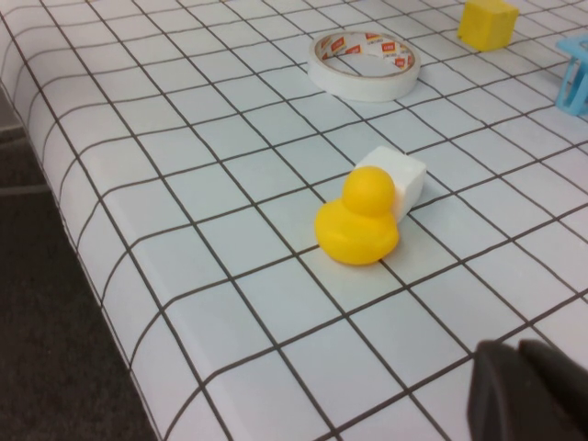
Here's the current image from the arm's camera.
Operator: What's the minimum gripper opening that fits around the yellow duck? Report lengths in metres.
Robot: 0.04
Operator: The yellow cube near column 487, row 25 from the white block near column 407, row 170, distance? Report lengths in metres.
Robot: 0.26
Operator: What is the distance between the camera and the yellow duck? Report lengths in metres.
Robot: 0.29
